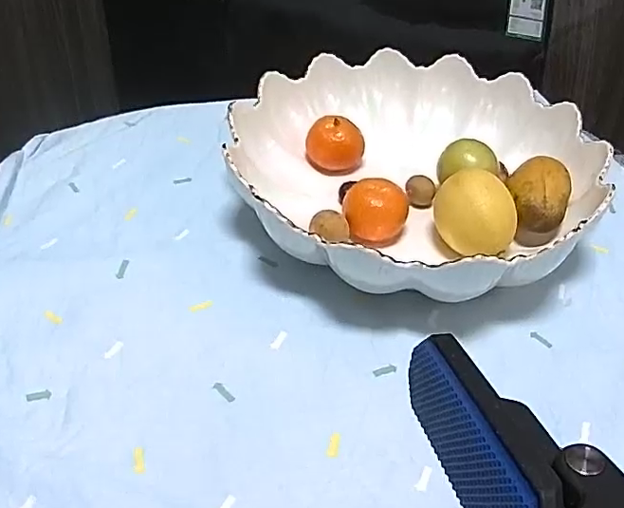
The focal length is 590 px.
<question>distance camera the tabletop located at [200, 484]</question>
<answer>26 cm</answer>
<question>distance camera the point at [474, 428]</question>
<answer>9 cm</answer>
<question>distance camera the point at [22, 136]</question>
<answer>69 cm</answer>
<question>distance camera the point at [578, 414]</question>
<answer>30 cm</answer>
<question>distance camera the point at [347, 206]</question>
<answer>39 cm</answer>
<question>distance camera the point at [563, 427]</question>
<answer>29 cm</answer>
